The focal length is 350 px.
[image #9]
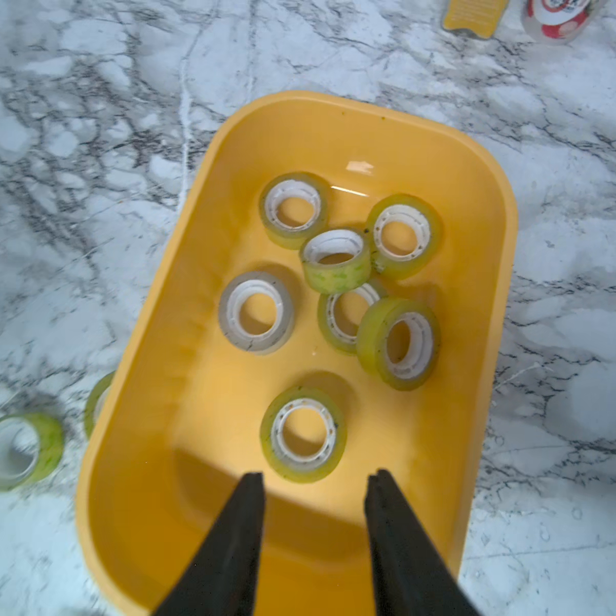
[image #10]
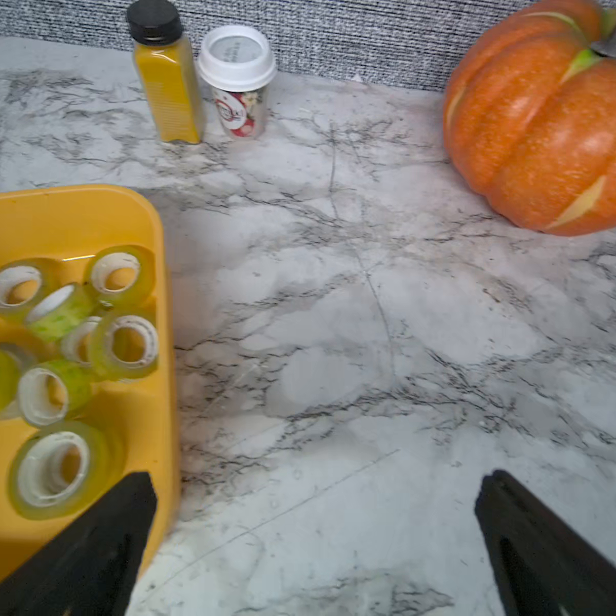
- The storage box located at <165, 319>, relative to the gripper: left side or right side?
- The storage box located at <165, 319>? left.
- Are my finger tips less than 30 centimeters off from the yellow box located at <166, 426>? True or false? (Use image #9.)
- true
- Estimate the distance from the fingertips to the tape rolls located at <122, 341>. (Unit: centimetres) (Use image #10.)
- 21.6 centimeters away.
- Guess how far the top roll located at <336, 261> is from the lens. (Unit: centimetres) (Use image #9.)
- 22.1 centimeters from the camera.
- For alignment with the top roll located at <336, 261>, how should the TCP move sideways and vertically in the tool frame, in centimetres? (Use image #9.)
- Jog 1.1 centimeters right and 1.1 centimeters up.
